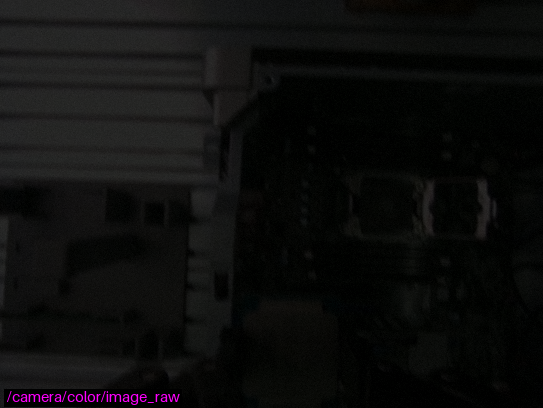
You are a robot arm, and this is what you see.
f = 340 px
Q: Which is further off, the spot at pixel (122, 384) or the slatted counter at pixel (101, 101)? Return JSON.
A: {"result": "slatted counter at pixel (101, 101)"}
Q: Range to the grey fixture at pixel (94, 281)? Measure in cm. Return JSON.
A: {"result_cm": 39.9}
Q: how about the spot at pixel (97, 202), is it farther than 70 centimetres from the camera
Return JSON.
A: {"result": false}
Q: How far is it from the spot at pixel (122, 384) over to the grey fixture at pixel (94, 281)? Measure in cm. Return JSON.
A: {"result_cm": 34.8}
